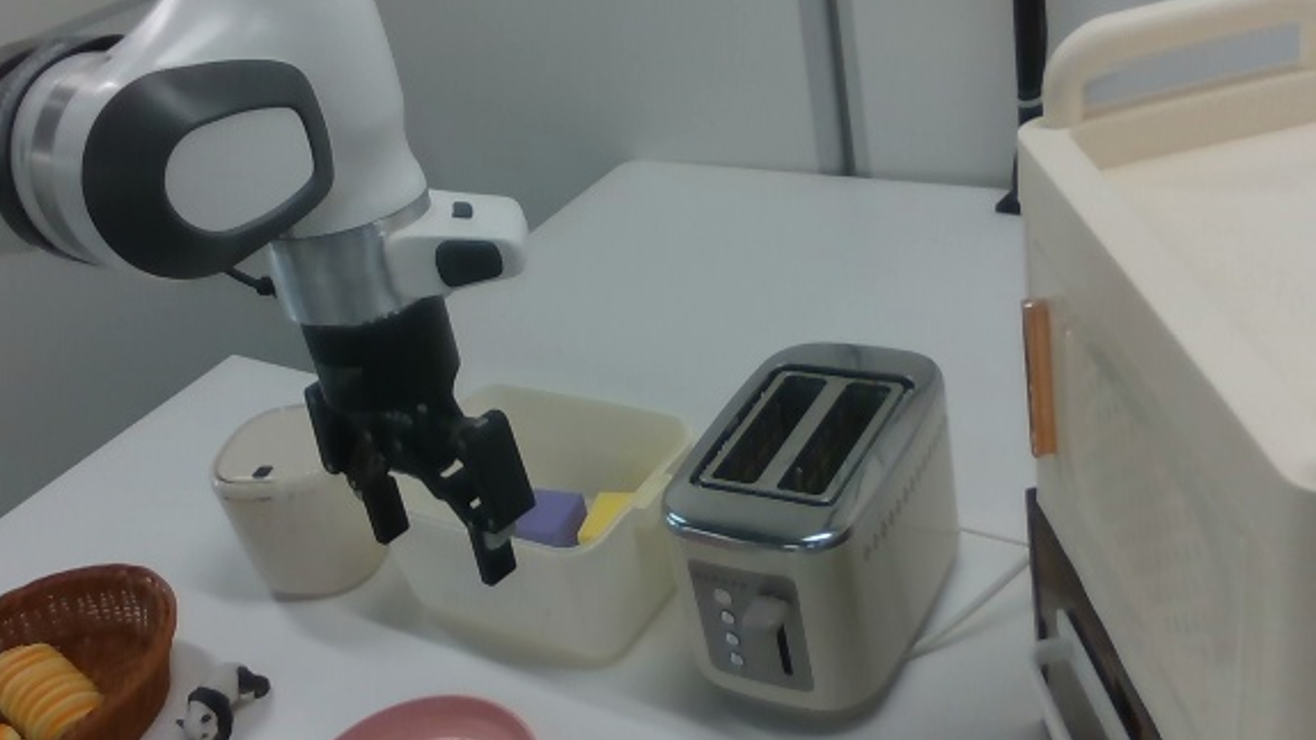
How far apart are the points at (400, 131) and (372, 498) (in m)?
0.232
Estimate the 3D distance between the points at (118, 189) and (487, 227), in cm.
18.1
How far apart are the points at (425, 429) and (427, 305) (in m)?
0.065
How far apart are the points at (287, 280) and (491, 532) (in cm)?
17.1
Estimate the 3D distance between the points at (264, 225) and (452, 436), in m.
0.164
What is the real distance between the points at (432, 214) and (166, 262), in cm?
14.2
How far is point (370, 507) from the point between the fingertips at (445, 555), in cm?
5.3
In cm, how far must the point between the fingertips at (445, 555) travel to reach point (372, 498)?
5.5
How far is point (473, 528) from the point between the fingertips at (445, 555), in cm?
6.7
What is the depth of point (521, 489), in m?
0.727
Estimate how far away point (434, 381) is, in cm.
71.5
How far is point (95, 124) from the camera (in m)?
0.568
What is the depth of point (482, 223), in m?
0.683
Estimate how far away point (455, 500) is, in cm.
73.8
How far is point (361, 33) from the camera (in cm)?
63.5
